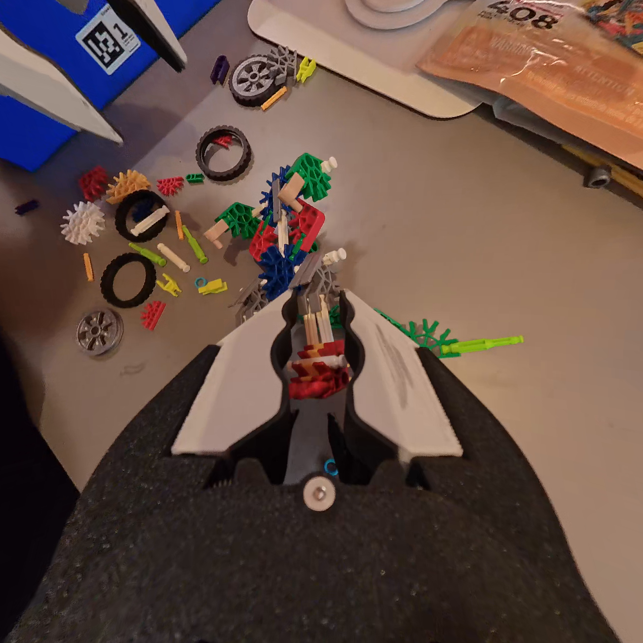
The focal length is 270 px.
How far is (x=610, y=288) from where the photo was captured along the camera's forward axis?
16.1 cm

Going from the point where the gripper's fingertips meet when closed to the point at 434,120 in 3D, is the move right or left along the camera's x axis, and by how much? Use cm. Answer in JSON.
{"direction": "right", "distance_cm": 8.2}

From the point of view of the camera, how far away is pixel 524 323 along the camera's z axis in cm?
16.5

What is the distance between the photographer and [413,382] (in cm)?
8.1

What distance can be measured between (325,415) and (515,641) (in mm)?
143

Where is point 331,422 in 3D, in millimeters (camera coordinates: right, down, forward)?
(6, 65, 174)

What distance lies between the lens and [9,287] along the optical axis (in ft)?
0.778

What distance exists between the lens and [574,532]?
14.4cm

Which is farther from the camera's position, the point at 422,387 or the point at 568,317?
the point at 568,317

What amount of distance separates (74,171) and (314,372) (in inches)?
11.87

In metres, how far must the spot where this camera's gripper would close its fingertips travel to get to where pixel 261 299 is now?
0.043

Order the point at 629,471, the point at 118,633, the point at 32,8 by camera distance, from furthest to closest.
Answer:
1. the point at 32,8
2. the point at 629,471
3. the point at 118,633

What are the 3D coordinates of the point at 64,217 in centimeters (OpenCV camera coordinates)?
(-22.2, -9.0, 23.2)

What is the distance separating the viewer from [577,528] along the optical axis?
144mm

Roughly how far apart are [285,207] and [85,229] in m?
0.187

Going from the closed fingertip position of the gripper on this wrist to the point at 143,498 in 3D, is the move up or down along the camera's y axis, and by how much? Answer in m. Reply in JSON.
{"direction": "down", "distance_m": 0.050}

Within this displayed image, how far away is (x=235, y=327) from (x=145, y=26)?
0.510 ft

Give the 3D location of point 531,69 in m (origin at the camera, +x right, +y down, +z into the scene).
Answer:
(0.134, -0.161, 0.172)

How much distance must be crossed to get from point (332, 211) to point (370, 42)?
145mm

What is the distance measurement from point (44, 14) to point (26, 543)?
0.367 m

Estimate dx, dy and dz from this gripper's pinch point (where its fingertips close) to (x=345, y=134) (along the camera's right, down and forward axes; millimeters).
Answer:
(18, -130, 56)

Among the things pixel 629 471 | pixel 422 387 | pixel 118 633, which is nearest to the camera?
pixel 118 633

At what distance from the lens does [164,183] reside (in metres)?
0.225

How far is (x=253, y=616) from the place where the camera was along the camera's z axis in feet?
0.125

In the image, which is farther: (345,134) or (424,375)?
(345,134)

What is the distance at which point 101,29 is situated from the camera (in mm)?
217

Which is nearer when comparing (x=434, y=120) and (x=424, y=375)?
(x=424, y=375)
